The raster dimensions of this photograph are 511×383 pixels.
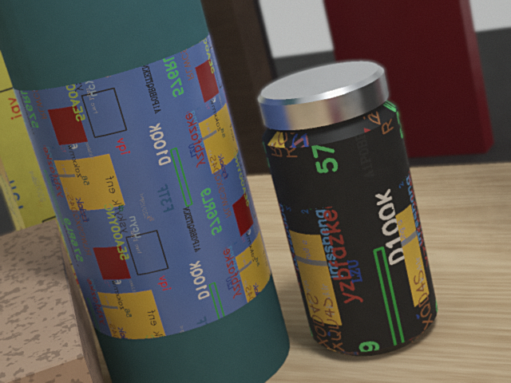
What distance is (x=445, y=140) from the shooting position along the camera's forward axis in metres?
3.285

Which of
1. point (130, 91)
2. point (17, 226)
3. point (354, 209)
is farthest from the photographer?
point (17, 226)

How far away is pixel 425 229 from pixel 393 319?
0.459ft

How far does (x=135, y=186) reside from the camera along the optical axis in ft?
1.254

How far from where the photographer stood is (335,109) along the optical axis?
15.14 inches

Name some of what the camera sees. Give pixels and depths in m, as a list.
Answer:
- jar (348, 207): 0.396 m

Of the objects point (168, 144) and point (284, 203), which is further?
point (284, 203)

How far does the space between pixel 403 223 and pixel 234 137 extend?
0.083 m

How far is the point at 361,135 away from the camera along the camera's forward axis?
0.388 metres

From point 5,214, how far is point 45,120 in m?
3.724

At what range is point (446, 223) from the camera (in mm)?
544

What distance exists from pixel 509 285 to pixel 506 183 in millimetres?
137

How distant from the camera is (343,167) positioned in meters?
0.390

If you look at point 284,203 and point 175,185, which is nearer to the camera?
point 175,185

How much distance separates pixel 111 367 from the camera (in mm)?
432

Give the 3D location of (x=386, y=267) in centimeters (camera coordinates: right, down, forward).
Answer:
(5.7, 3.3, 40.7)

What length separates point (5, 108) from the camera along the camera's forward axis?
550mm

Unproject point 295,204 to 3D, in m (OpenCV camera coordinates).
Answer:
(0.017, 0.006, 0.405)
